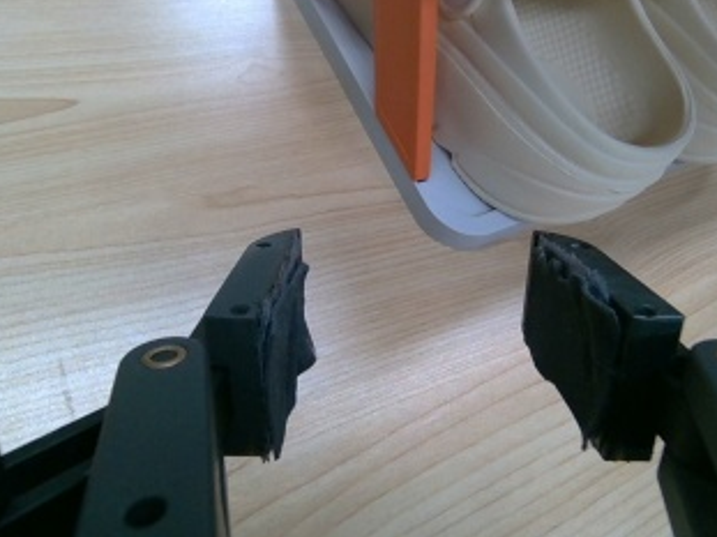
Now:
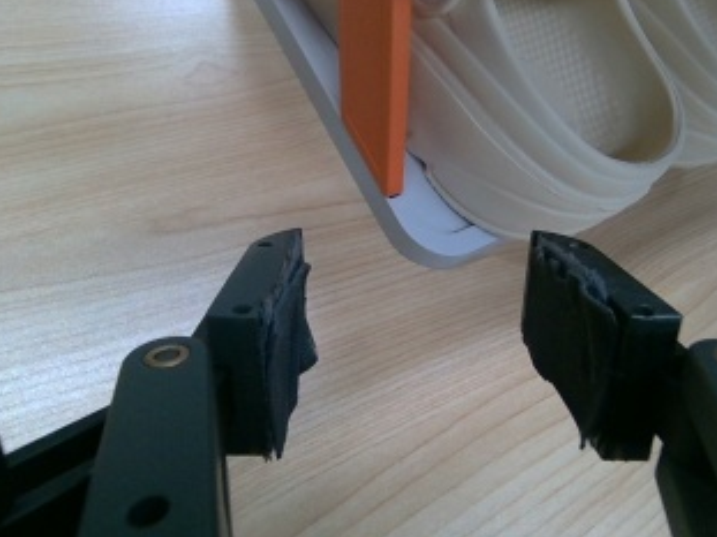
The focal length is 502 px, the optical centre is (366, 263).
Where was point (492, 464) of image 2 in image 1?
[508, 427]
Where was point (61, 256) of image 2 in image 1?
[130, 223]
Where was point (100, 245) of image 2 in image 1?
[163, 215]
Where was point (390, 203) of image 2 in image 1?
[418, 188]
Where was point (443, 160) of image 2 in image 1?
[467, 148]
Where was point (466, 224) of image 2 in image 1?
[488, 208]
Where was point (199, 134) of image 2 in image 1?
[249, 125]
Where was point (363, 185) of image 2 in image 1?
[393, 172]
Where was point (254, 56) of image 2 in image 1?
[299, 59]
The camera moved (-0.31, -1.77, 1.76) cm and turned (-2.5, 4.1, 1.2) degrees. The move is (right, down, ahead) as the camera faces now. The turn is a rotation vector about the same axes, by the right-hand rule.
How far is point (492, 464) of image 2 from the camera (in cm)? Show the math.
Match in image 1: (508, 427)
Lens distortion: small
With the camera's turn undone = (508, 427) rotated by (2.5, -4.1, -1.2) degrees = (471, 398)
Disparity in y = 398 - 464 = -66 px
Pixels from centre = 398 - 263 = 135 px
Depth = (focal length × move down - pixels from centre × move ahead) / disparity = (502 × (-1.77) - 135 × 1.76) / (-66) = (-888.54 - 237.6) / (-66) = -1126.14 / (-66) = 17.1 cm
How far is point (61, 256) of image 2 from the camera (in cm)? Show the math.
Match in image 1: (130, 223)
Lens distortion: small
With the camera's turn undone = (130, 223) rotated by (2.5, -4.1, -1.2) degrees = (82, 204)
Disparity in y = 204 - 256 = -52 px
Pixels from centre = 204 - 263 = -59 px
Depth = (focal length × move down - pixels from centre × move ahead) / disparity = (502 × (-1.77) - (-59) × 1.76) / (-52) = (-888.54 - (-103.84)) / (-52) = -784.7 / (-52) = 15.1 cm
